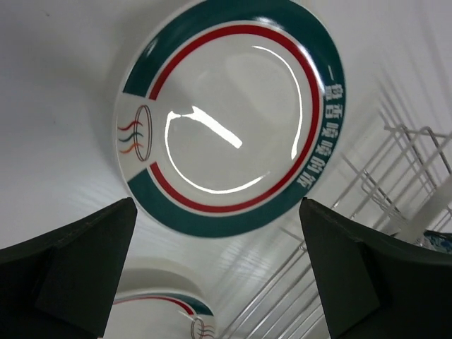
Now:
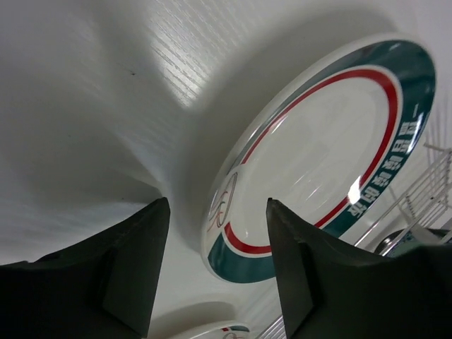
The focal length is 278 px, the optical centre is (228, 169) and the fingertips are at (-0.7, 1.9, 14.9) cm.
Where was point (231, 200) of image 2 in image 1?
[151, 139]
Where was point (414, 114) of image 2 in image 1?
[331, 76]
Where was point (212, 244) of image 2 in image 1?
[135, 174]
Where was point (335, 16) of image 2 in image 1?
out of view
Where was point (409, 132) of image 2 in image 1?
[334, 96]
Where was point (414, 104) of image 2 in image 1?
[326, 65]
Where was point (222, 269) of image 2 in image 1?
[154, 210]
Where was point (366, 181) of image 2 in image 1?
[309, 150]
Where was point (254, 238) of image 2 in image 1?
[194, 194]
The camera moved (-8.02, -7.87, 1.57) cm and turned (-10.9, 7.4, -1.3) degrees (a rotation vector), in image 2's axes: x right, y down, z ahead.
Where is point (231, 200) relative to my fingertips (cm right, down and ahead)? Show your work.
Match in image 1: (151, 139)
Lens distortion: small
Without the rotation = (151, 139) rotated by (10.9, -7.4, 1.3) degrees = (108, 78)
Parallax in x = 108 - 231 = -123 px
Pixels from centre = 108 - 228 = -120 px
Depth = (focal length · move right - pixels from centre · move ahead) / parallax = (278 · (-8.02) - (-120) · 1.57) / (-123) = (-2229.56 - (-188.4)) / (-123) = -2041.16 / (-123) = 16.6 cm
Right of the camera = (x - centre x) · depth / focal length = (231 - 228) · 16.6 / 278 = 0.2 cm
Down from the camera = (y - centre y) · depth / focal length = (200 - 169) · 16.6 / 278 = 1.9 cm
From the fingertips = (right, down, depth) - fingertips = (0.2, 1.9, 16.6) - (-0.7, 1.9, 14.9) = (0.9, 0.0, 1.7) cm
Would the fingertips close on that exact spot? maybe
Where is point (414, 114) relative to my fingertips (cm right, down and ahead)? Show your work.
Match in image 1: (331, 76)
Lens distortion: small
Without the rotation = (331, 76) rotated by (10.9, -7.4, 1.3) degrees = (301, 20)
Parallax in x = 301 - 414 = -113 px
Pixels from centre = 301 - 228 = 73 px
Depth = (focal length · move right - pixels from centre · move ahead) / parallax = (278 · (-8.02) - 73 · 1.57) / (-113) = (-2229.56 - 114.61) / (-113) = -2344.17 / (-113) = 20.7 cm
Right of the camera ≈ 14.0 cm
Down from the camera ≈ -4.2 cm
From the fingertips = (right, down, depth) - fingertips = (14.0, -4.2, 20.7) - (-0.7, 1.9, 14.9) = (14.7, -6.1, 5.8) cm
Would the fingertips close on that exact spot? no
